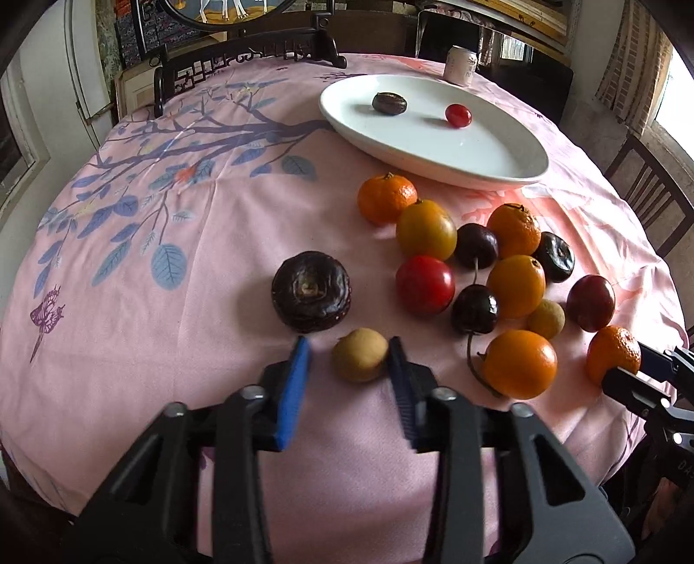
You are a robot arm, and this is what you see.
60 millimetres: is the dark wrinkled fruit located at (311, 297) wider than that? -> no
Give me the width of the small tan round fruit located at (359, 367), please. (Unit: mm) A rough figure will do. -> 23 millimetres
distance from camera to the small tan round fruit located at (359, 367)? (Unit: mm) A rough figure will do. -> 107 millimetres
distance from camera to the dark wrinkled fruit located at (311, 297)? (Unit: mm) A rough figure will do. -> 122 millimetres
